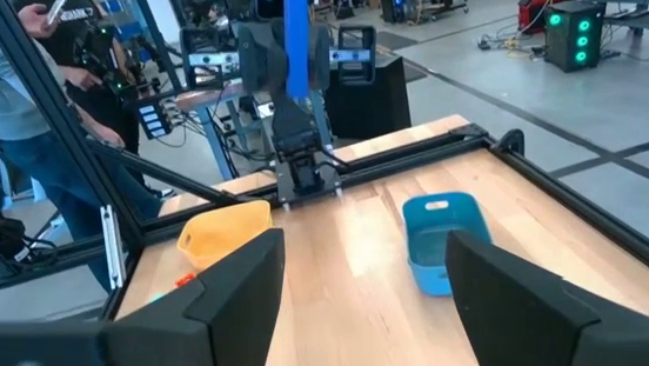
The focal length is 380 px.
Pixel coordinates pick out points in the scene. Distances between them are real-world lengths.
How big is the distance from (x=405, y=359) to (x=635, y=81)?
3357 millimetres

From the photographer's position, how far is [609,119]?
239.3 cm

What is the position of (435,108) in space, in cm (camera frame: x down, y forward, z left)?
(-61.2, 313.8, -91.8)

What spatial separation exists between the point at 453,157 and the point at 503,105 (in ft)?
8.150

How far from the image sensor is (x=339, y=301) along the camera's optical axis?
1.674ft

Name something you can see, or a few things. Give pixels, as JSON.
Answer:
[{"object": "blue tub", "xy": [440, 239]}]

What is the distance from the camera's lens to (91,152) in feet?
2.131

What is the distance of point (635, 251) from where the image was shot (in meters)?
0.455

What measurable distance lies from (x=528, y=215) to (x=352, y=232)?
0.271m

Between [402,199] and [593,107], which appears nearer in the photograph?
[402,199]

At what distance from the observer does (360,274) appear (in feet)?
1.788

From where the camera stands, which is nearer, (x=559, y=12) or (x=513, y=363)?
(x=513, y=363)

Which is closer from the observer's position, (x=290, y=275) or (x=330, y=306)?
(x=330, y=306)

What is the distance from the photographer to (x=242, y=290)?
0.073 m

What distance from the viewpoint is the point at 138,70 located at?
1.923m

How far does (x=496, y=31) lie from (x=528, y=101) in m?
2.225

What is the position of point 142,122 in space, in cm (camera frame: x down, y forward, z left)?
(-30.0, 190.7, 91.2)

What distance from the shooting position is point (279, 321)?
0.505 meters
